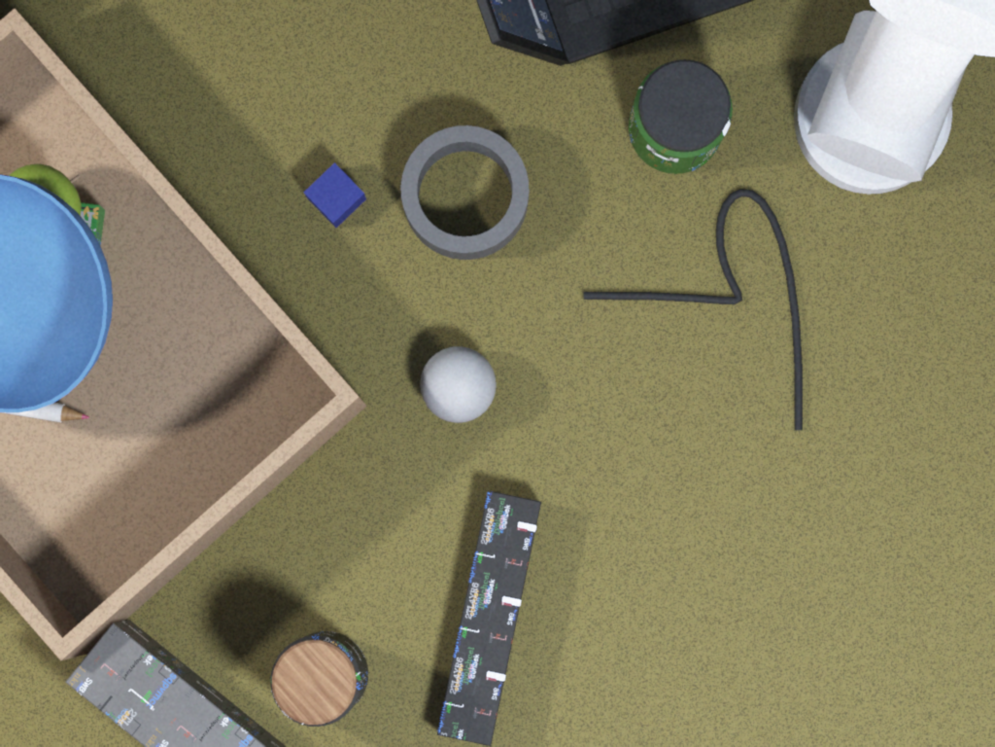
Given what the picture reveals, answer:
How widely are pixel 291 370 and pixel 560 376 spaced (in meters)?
0.22

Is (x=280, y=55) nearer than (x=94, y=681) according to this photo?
No

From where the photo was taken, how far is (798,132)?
2053 mm

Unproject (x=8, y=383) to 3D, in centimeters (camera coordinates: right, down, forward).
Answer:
(-37.9, 0.8, 197.2)

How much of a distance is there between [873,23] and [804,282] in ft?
1.18

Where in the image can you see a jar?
(679,116)

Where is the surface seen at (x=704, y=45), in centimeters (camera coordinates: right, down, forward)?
(16.9, -26.8, 207.5)

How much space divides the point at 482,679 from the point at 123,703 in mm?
279

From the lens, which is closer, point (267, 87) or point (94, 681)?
point (94, 681)

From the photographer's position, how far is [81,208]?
6.568ft

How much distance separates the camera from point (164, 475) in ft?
6.72

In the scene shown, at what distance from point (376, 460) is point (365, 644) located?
14.8 cm

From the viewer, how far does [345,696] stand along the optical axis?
1897 millimetres

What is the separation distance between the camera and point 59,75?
1952 millimetres

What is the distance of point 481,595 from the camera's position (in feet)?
6.58

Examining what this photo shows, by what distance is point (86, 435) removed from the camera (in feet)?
6.72

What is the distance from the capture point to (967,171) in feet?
6.78
